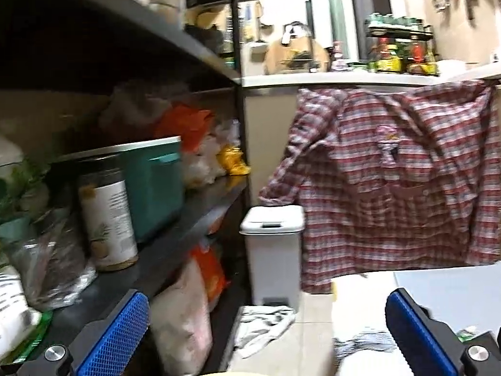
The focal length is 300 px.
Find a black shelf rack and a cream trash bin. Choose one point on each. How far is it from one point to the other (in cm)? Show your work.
Black shelf rack: at (54, 28), depth ~ 25.6 cm
Cream trash bin: at (271, 230), depth ~ 89.0 cm
Difference in the image plane ~ 41.5 cm
Depth difference = 89.0 - 25.6 = 63.4 cm
Distance = sqrt(difference in the image plane**2 + depth difference**2) = sqrt(41.5**2 + 63.4**2) = 75.8 cm
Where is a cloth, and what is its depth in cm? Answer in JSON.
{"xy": [263, 325], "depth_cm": 92.0}
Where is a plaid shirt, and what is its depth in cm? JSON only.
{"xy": [397, 181], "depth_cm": 98.6}
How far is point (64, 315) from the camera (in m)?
0.25
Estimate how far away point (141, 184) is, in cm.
41.9
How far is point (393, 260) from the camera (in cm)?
107.4
